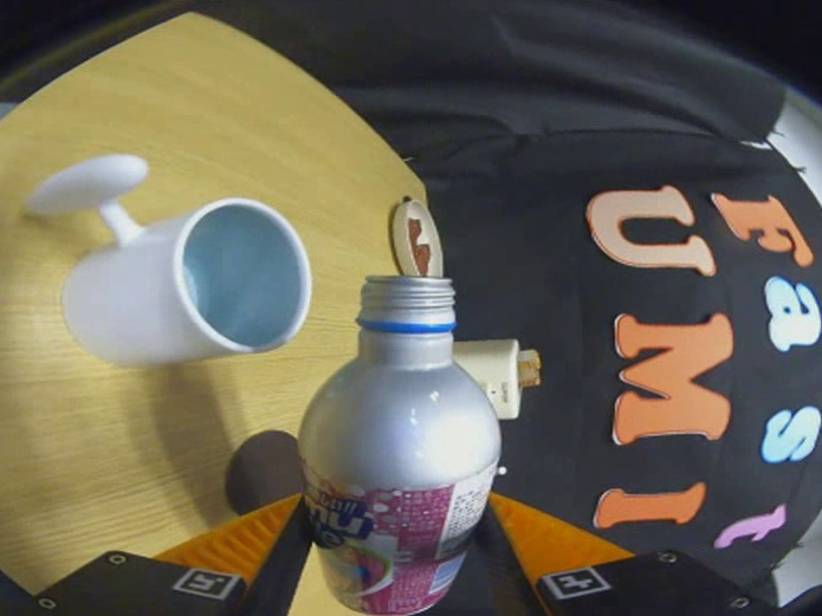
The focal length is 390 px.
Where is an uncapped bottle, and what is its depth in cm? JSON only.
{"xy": [399, 445], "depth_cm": 9.3}
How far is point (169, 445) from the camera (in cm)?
19.4
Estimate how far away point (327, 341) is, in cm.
37.1
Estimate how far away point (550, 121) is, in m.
0.668
